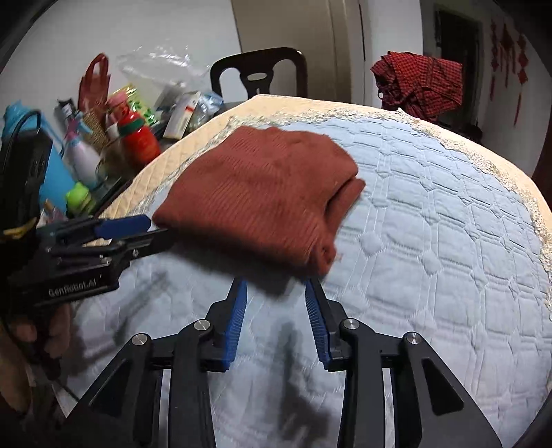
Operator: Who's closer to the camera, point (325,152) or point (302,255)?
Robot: Point (302,255) is the nearer one.
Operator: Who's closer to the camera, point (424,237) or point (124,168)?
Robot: Point (424,237) is the nearer one.
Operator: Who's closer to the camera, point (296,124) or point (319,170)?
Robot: Point (319,170) is the nearer one.
